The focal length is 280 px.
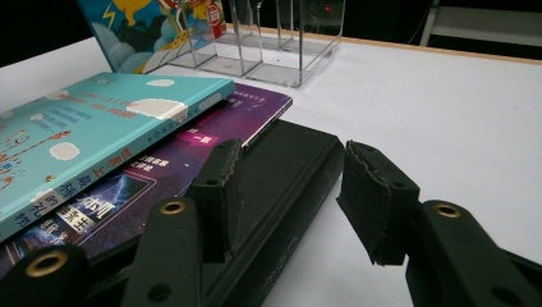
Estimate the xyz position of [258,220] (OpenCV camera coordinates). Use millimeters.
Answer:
(-6, 35, 145)

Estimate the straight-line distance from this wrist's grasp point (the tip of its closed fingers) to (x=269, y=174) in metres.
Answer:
0.06

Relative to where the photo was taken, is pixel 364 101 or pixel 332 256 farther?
pixel 364 101

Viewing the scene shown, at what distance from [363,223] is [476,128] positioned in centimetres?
23.1

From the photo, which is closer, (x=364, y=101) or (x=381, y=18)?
(x=364, y=101)

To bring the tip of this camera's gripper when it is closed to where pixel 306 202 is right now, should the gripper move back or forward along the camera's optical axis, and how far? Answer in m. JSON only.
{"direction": "forward", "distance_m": 0.049}

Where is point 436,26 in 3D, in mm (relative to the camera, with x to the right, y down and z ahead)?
(945, -723, 1567)

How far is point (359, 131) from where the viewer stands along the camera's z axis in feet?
0.85

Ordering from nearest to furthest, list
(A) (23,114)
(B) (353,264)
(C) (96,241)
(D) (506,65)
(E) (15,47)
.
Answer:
(C) (96,241)
(B) (353,264)
(A) (23,114)
(D) (506,65)
(E) (15,47)

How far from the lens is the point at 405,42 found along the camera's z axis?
5.515ft

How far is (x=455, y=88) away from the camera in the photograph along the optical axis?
306 millimetres

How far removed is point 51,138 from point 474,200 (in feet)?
0.99

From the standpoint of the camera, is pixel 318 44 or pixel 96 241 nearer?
pixel 96 241

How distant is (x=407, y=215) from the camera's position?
0.07 m

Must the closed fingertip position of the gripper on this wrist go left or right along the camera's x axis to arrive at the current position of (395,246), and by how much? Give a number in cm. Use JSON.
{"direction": "right", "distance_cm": 2.7}

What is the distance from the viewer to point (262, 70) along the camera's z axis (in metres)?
0.36

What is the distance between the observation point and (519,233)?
17.0cm

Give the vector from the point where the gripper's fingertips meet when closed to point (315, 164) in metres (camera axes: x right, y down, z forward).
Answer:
(0.019, 0.000, 0.062)

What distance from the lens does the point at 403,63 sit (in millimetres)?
365

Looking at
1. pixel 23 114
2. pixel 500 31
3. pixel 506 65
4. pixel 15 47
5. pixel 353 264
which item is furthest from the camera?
pixel 500 31

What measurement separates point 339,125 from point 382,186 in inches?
7.78

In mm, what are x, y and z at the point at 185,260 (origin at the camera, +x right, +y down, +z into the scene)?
(-17, 21, 55)

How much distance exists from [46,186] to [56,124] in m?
0.10

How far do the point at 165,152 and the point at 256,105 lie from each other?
7.8cm

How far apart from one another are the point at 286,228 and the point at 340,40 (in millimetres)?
344

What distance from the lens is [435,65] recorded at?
35.3 cm

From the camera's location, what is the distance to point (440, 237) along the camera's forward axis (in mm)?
60
